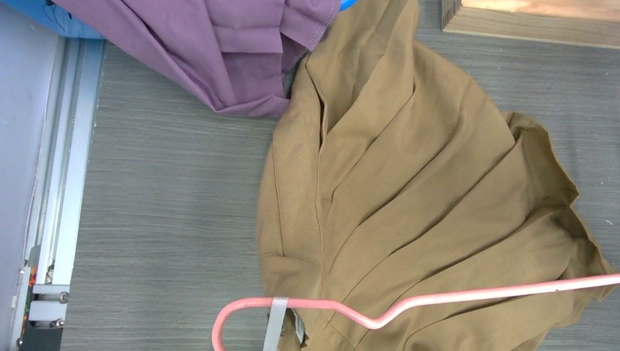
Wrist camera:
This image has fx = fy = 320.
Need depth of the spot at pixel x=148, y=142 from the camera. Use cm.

36.5

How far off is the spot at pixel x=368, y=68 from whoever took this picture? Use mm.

341

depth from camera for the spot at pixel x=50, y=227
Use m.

0.385

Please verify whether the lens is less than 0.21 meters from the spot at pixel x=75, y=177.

No.

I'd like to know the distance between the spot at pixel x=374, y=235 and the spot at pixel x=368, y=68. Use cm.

19.1

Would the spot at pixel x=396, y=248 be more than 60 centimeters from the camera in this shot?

No.

